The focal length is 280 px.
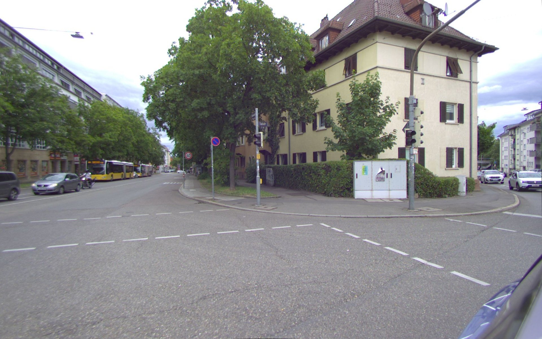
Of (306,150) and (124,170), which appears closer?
(306,150)

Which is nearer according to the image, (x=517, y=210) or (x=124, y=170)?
(x=517, y=210)

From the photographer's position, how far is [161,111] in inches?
569

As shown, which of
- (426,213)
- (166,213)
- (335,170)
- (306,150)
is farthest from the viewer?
(306,150)

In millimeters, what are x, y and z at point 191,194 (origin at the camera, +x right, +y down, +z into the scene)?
(-4552, 1646, 16841)

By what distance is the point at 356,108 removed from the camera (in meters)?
13.5

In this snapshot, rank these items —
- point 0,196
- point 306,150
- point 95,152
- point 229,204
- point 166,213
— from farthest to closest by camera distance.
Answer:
1. point 95,152
2. point 306,150
3. point 0,196
4. point 229,204
5. point 166,213

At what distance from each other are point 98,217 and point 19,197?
12.4 meters

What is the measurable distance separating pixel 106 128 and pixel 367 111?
1846 inches

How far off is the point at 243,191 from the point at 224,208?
458 cm

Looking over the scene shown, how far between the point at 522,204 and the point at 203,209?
13.1 meters

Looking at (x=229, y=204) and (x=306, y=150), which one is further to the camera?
(x=306, y=150)

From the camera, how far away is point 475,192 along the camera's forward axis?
15675 mm

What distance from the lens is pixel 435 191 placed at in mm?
13055

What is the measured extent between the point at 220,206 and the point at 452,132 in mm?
16178

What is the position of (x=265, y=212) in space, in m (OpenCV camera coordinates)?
(-0.08, 1.62, 10.33)

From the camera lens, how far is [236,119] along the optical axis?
49.0 ft

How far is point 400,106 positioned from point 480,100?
766 cm

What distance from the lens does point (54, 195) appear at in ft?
59.9

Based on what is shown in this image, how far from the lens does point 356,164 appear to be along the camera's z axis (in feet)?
42.1

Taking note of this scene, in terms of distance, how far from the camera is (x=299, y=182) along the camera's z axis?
17889 millimetres

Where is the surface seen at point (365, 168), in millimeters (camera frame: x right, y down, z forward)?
(4494, 93, 12803)

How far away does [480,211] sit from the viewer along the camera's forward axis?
949cm
